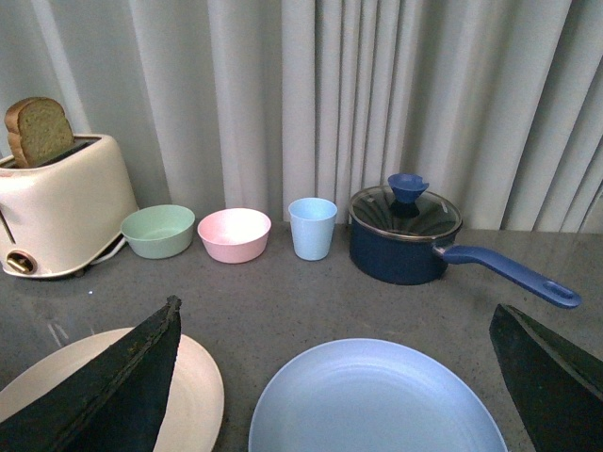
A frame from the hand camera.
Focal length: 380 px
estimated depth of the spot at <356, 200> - 0.594 meters.
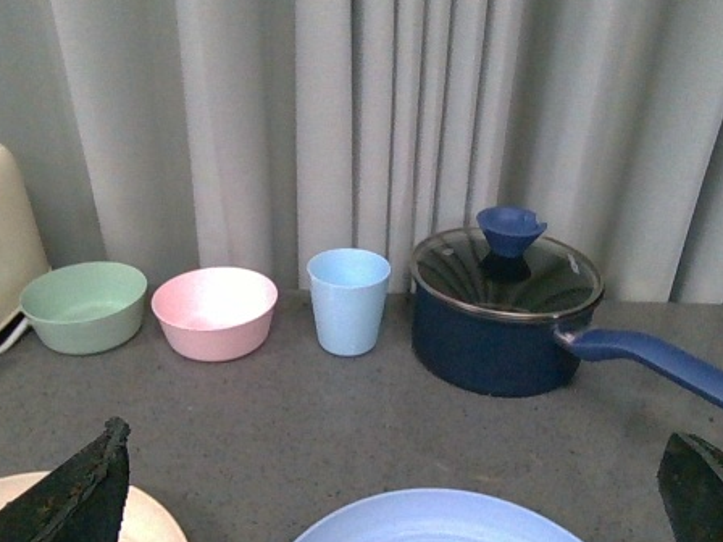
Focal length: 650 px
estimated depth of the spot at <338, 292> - 0.555 meters.
